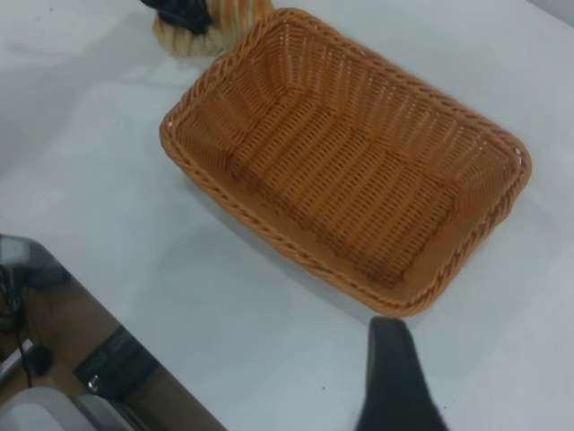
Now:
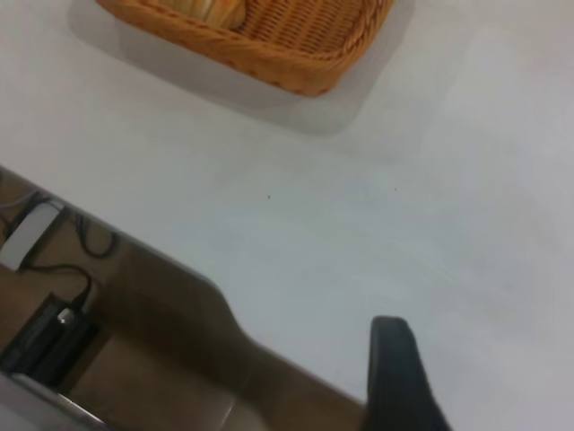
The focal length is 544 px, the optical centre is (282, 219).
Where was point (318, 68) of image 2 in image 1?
[385, 313]
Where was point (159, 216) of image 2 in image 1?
[225, 386]
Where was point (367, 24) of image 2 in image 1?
[440, 274]
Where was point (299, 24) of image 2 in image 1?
[385, 216]
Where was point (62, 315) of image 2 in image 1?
hidden
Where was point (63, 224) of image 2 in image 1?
hidden
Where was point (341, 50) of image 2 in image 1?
[409, 301]
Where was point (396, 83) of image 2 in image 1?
[470, 292]
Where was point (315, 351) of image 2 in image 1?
out of view
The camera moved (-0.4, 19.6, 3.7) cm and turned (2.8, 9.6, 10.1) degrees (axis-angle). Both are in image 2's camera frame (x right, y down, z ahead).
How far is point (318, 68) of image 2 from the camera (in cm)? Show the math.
Same point in image 1: (385, 313)
Lens distortion: small
Without the rotation = (385, 313) rotated by (-2.8, -9.6, -10.1) degrees = (311, 327)
Shift in y = 327 − 68 = 259 px
Pixels from centre = 327 − 219 = 108 px
Depth = (focal length × move down − pixels from centre × move ahead) ÷ shift = (544 × 19.6 − 108 × 3.7) ÷ 259 = (10662.4 − 399.6) ÷ 259 = 10262.8 ÷ 259 = 39.6 cm
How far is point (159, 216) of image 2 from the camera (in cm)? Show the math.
Same point in image 1: (225, 386)
Lens distortion: small
Without the rotation = (225, 386) rotated by (-2.8, -9.6, -10.1) degrees = (163, 437)
Shift in y = 437 − 216 = 221 px
Pixels from centre = 437 − 219 = 218 px
Depth = (focal length × move down − pixels from centre × move ahead) ÷ shift = (544 × 19.6 − 218 × 3.7) ÷ 221 = (10662.4 − 806.6) ÷ 221 = 9855.8 ÷ 221 = 44.6 cm
